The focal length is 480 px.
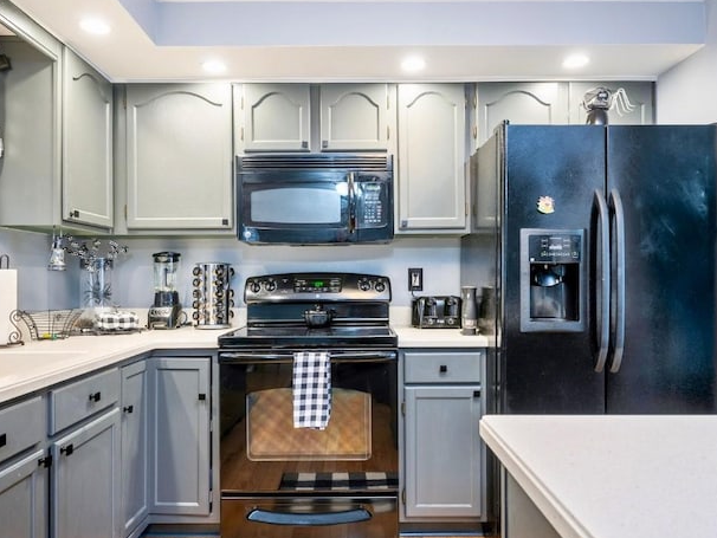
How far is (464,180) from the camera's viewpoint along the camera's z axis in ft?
8.02

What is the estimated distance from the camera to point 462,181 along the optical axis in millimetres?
2446

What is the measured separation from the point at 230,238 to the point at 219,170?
1.31 feet

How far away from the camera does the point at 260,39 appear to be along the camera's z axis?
2.12 meters

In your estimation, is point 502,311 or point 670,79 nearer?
point 502,311

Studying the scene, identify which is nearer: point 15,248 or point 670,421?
point 670,421

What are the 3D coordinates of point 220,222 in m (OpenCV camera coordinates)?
(-0.70, -0.23, 2.43)

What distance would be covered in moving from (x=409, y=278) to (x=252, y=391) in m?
1.10

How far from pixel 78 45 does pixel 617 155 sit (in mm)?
2315

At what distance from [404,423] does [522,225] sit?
3.28ft

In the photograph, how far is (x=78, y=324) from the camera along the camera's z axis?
2.43 meters

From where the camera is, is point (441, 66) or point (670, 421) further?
point (441, 66)

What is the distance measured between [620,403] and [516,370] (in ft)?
1.40

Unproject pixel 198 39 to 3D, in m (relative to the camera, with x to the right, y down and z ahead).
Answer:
(-0.71, -1.02, 2.12)

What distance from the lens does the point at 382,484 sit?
6.83 feet

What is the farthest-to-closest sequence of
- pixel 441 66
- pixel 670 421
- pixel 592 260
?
pixel 441 66, pixel 592 260, pixel 670 421

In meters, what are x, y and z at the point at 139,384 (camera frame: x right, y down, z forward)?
(-0.92, 0.49, 2.01)

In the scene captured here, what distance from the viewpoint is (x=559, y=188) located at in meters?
1.91

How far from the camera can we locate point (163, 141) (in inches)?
95.6

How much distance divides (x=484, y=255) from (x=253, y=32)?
144 centimetres

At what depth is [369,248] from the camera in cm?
272

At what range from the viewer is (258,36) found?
2.12m

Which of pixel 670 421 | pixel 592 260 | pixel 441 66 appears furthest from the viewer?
pixel 441 66
